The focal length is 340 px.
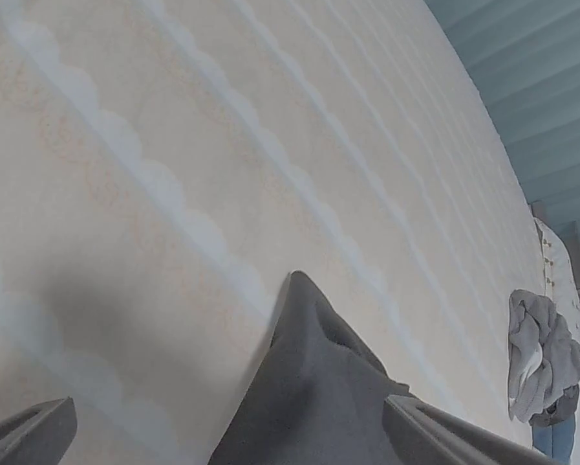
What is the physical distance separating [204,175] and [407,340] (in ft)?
0.653

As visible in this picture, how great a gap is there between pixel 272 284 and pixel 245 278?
0.057 ft

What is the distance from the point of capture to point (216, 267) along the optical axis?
147mm

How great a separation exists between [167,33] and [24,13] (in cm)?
7.6

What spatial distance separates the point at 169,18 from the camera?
0.533 feet

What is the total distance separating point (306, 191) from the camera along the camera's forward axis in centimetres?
20.6

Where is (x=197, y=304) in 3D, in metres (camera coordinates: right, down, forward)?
(-0.039, 0.031, 0.136)

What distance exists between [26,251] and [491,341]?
1.729 feet

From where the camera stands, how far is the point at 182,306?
0.130 m

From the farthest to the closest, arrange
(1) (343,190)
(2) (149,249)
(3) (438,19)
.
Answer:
(3) (438,19) > (1) (343,190) > (2) (149,249)

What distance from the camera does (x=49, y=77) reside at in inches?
4.29

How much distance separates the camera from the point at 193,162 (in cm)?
15.2

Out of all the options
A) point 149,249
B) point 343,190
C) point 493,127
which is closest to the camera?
point 149,249

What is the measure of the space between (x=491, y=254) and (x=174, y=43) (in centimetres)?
54.7

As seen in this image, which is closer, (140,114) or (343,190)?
(140,114)

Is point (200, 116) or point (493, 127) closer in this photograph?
point (200, 116)

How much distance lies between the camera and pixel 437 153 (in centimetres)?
42.4

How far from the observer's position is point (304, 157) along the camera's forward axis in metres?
0.214

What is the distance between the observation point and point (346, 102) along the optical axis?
0.912 ft

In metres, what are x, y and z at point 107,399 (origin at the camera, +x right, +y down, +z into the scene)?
(-0.063, 0.060, 0.099)

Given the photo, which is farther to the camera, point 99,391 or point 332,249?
point 332,249

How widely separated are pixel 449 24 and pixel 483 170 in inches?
36.47

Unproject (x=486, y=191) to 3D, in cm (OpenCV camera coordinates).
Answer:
(37.8, -7.8, 60.9)
